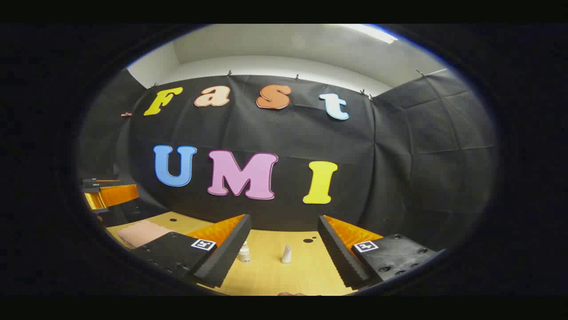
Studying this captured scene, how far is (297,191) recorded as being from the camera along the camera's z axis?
2.340ft

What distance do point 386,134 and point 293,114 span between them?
2.044 ft

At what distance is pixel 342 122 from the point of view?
2.254 feet

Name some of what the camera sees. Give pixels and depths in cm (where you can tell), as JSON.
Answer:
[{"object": "pink suitcase", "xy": [142, 232]}, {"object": "white tube", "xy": [286, 253], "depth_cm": 44.2}, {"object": "black cloth wall", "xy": [399, 178]}, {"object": "small white bottle", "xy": [243, 253], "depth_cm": 38.9}]

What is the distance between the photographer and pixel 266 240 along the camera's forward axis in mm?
644

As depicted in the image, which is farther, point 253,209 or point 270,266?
point 253,209

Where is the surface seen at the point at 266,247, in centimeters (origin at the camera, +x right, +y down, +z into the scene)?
(-9.3, 45.5, 58.8)

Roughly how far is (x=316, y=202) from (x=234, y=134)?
0.619 m

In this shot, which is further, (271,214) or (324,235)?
(271,214)

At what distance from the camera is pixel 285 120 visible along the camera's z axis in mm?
657

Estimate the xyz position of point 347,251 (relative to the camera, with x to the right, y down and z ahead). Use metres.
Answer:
(0.044, 0.063, 0.066)

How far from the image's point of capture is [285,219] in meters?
0.738

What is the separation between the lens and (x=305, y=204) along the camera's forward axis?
731 millimetres

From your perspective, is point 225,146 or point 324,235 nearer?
point 324,235

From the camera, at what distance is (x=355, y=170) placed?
2.401 feet

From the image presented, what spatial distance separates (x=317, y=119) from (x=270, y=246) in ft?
2.680

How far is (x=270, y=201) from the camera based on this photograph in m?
0.707

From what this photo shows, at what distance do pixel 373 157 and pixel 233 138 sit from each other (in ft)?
2.828
